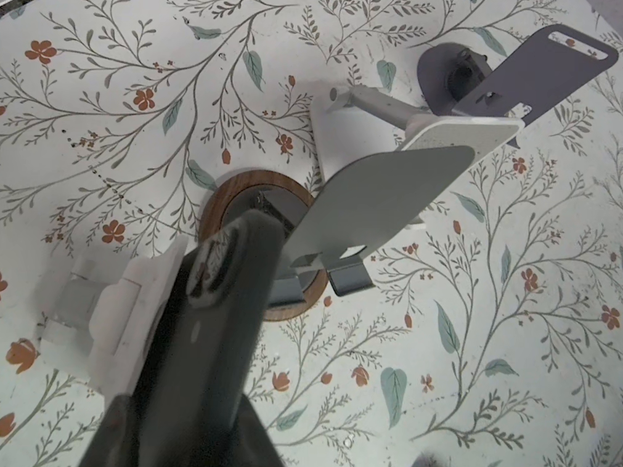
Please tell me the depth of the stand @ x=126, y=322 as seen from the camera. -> roughly 14 cm
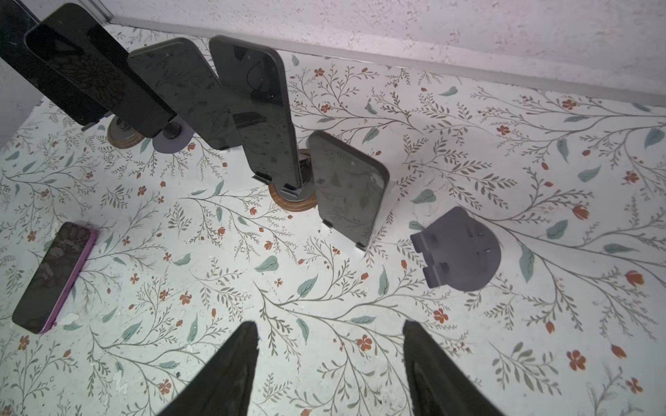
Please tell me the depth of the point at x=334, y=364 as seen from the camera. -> roughly 26 cm
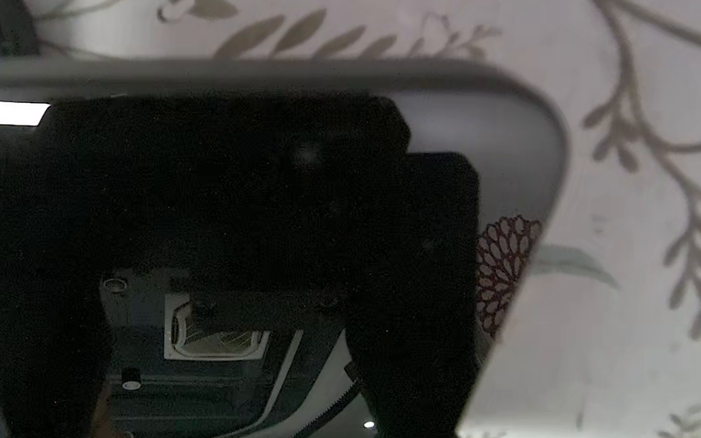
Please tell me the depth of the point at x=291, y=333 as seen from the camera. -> roughly 9 cm
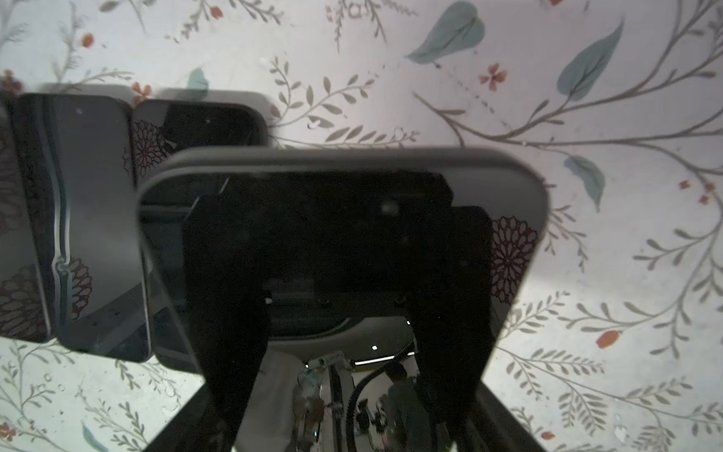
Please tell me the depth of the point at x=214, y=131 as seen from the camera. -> roughly 13 cm
